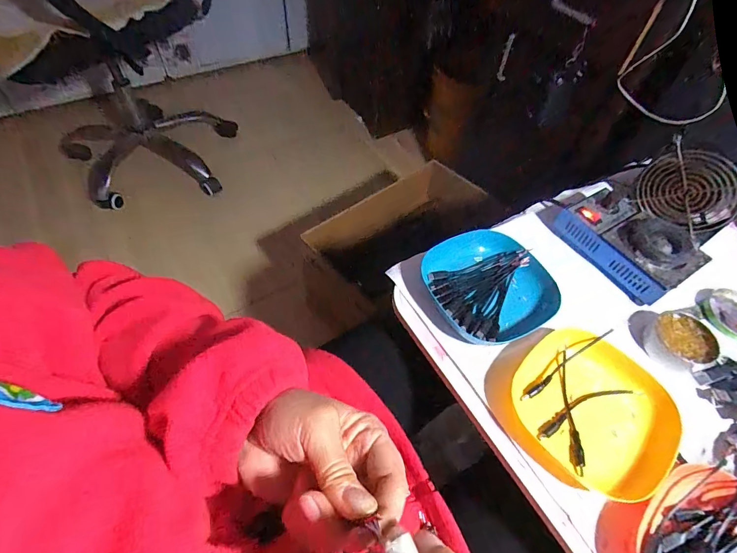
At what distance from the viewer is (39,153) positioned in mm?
1263

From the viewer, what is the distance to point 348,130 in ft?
4.853

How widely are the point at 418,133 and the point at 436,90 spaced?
0.160 meters

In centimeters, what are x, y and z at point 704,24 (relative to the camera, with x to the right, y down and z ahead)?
(48.2, -36.1, 55.1)

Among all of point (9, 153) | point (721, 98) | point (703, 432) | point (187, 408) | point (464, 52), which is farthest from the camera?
point (9, 153)

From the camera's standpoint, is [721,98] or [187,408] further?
[721,98]

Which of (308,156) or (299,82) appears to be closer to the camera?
(299,82)

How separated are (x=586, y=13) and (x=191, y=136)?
1.237 metres

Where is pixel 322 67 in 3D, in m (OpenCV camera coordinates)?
(-0.163, -0.732, 1.342)

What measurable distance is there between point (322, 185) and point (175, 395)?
1487 millimetres

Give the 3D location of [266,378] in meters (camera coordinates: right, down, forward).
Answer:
(-0.063, 0.063, 0.239)

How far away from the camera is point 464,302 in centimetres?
43.1

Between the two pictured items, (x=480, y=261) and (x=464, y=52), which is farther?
(x=464, y=52)

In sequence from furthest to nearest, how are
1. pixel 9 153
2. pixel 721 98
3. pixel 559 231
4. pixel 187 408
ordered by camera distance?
pixel 9 153 → pixel 721 98 → pixel 559 231 → pixel 187 408

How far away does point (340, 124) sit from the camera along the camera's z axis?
4.861 feet

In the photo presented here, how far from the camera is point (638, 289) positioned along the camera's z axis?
453 mm

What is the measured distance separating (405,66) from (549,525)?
4.196ft

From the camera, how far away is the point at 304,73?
140.8 centimetres

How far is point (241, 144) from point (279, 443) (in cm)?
146.2

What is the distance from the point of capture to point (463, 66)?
115.0 cm

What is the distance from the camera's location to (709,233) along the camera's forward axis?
1.655 feet

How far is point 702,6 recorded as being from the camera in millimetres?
540

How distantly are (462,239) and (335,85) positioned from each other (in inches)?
46.30
